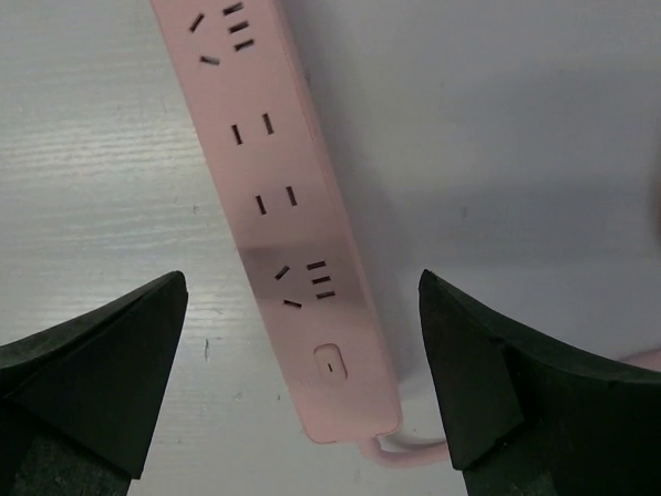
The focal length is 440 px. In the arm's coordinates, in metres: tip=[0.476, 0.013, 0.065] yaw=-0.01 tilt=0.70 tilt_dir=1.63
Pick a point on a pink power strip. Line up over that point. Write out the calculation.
Pink power strip: pixel (219, 13)
Going straight down, the gripper lands at: (306, 264)
Error right in the picture ≈ -0.031 m
Error up in the picture ≈ 0.093 m
Picture right, in the arm's axes = (cos(yaw), sin(yaw)) = (cos(-0.01), sin(-0.01)) = (1.000, -0.010)
Picture up, in the arm's axes = (-sin(yaw), cos(yaw)) = (0.010, 1.000)
Move = error right × picture right + error up × picture up = -0.031 × (1.000, -0.010) + 0.093 × (0.010, 1.000) = (-0.030, 0.093) m
Goal = tip + move = (0.476, 0.013) + (-0.030, 0.093) = (0.446, 0.106) m
Length of the move = √((-0.030)² + 0.093²) = 0.098 m
Lined up before moving (within 0.02 m)? 0.098 ≥ 0.02, so no
